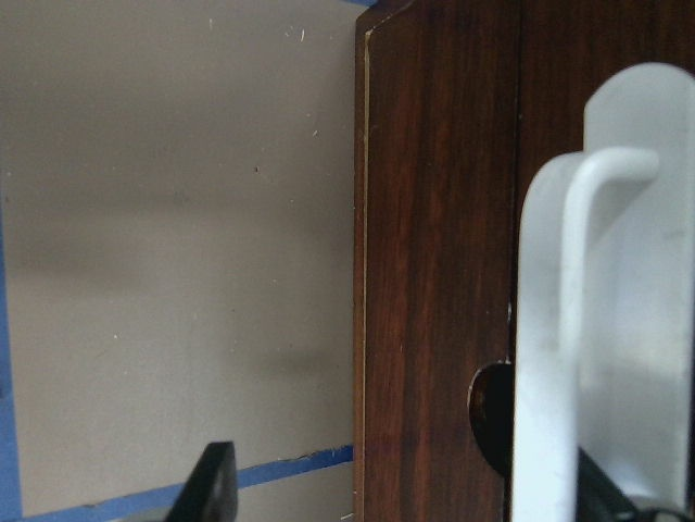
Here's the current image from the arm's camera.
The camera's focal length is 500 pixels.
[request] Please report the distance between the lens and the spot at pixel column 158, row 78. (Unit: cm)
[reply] 21.9
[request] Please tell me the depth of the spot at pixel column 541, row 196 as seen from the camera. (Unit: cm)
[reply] 11.0
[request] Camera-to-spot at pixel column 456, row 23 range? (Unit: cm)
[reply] 18.7
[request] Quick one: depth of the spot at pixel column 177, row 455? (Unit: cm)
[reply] 23.5
